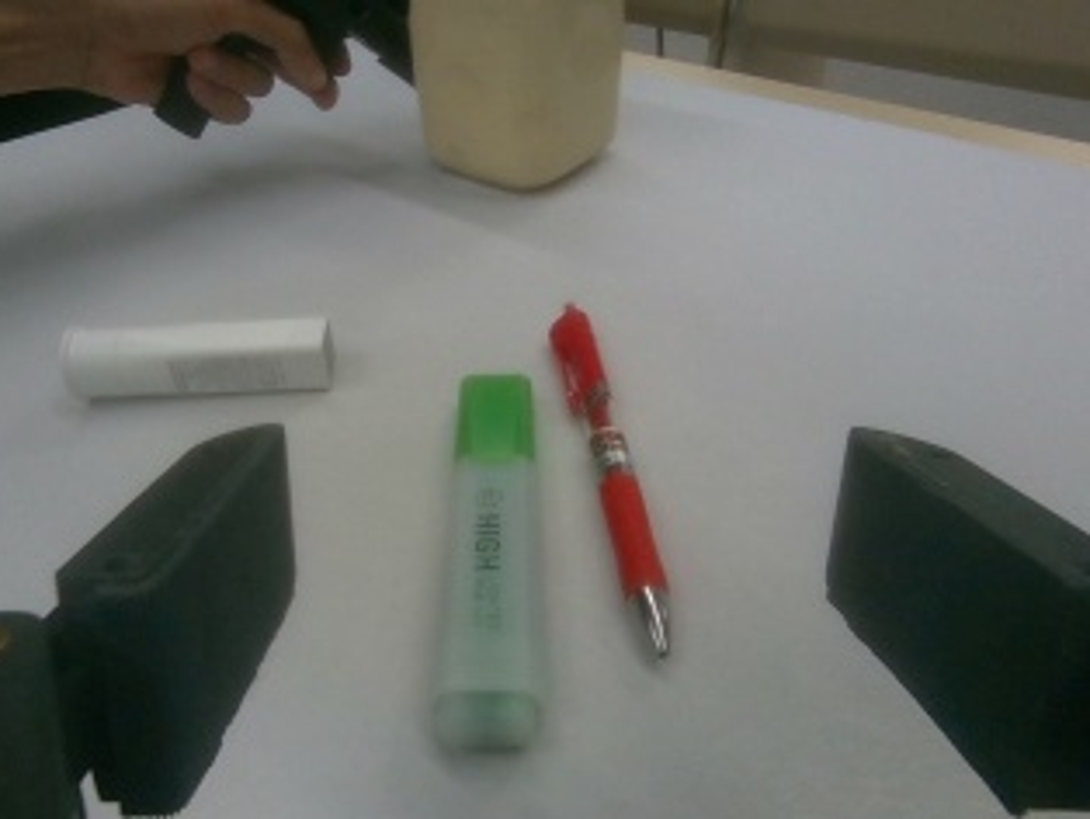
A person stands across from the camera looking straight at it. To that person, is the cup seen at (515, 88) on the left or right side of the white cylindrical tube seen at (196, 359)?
Left

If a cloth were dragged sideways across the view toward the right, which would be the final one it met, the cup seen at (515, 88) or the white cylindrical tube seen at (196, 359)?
The cup

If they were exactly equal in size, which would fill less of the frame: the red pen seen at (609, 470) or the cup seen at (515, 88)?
The cup

